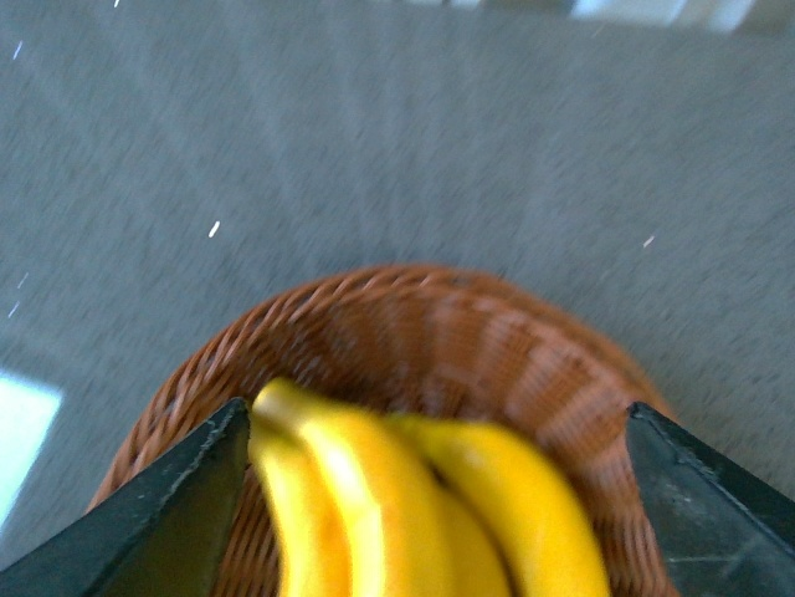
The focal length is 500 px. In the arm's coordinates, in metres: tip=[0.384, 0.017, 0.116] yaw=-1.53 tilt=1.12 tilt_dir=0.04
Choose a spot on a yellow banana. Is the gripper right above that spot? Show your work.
Yellow banana: at (313, 546)
Where the gripper would land: (420, 503)
Gap right in the picture ~ -0.037 m
Gap up in the picture ~ -0.013 m
Picture right, in the arm's axes = (cos(yaw), sin(yaw)) = (cos(-1.53), sin(-1.53)) = (0.041, -0.999)
Picture up, in the arm's axes = (-sin(yaw), cos(yaw)) = (0.999, 0.041)
Move = gap right * picture right + gap up * picture up = -0.037 * (0.041, -0.999) + (-0.013) * (0.999, 0.041) = (-0.015, 0.036) m
New position = tip + move = (0.384, 0.017) + (-0.015, 0.036) = (0.369, 0.053) m
Distance to move = sqrt((-0.015)**2 + 0.036**2) = 0.039 m
Lined up (within 0.02 m)? 0.039 >= 0.02, so no
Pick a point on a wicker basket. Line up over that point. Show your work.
Wicker basket: at (437, 341)
Where the gripper would land: (420, 503)
Gap right in the picture ~ 0.010 m
Gap up in the picture ~ 0.080 m
Picture right, in the arm's axes = (cos(yaw), sin(yaw)) = (cos(-1.53), sin(-1.53)) = (0.041, -0.999)
Picture up, in the arm's axes = (-sin(yaw), cos(yaw)) = (0.999, 0.041)
Move = gap right * picture right + gap up * picture up = 0.010 * (0.041, -0.999) + 0.080 * (0.999, 0.041) = (0.080, -0.007) m
New position = tip + move = (0.384, 0.017) + (0.080, -0.007) = (0.464, 0.010) m
Distance to move = sqrt(0.080**2 + (-0.007)**2) = 0.080 m
Lined up before moving (within 0.02 m)? 0.080 >= 0.02, so no
